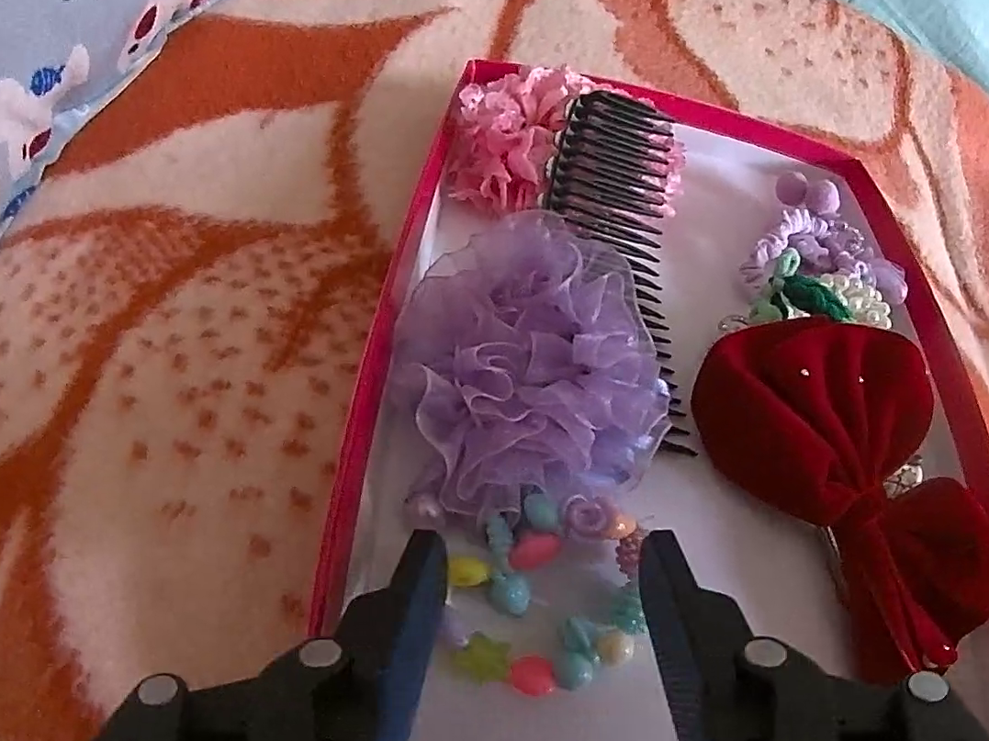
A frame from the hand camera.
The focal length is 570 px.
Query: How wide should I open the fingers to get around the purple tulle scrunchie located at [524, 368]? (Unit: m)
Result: About 0.066 m.
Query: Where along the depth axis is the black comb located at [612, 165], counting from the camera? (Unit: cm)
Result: About 19.0 cm.
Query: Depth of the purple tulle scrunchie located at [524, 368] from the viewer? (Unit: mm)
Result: About 132 mm.
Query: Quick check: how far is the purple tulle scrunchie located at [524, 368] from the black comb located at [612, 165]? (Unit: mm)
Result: About 100 mm.
